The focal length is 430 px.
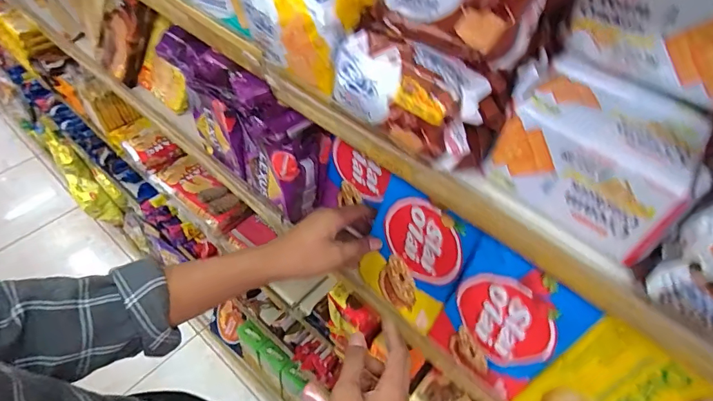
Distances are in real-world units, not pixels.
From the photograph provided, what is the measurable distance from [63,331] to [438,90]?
13.74 inches

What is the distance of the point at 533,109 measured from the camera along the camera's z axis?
0.287 m

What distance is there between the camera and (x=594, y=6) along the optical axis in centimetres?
30.1

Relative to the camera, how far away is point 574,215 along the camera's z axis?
0.977ft

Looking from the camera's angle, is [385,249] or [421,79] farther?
[385,249]

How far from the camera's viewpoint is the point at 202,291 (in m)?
0.417

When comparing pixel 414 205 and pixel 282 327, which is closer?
pixel 414 205

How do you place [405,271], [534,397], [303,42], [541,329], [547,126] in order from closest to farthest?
[547,126] → [303,42] → [541,329] → [534,397] → [405,271]

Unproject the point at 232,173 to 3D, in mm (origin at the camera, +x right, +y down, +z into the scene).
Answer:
(-180, -40, 629)

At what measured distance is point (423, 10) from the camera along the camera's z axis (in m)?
0.312

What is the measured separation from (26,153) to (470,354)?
2.187 metres

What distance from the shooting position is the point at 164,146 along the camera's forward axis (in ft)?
3.060

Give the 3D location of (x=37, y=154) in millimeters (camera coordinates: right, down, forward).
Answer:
(-1298, -188, 1770)

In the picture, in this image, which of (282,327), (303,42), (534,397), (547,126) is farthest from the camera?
(282,327)

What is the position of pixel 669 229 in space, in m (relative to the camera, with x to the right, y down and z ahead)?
(0.189, 0.017, 0.262)

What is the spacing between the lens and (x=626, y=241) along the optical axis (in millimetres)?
282

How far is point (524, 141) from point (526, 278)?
0.146 meters

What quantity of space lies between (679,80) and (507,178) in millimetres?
120

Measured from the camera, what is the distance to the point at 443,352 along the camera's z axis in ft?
1.616

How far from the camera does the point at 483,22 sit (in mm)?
296

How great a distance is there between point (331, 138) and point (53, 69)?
2.914ft

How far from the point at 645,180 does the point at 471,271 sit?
7.44 inches

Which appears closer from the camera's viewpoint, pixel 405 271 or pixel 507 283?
pixel 507 283
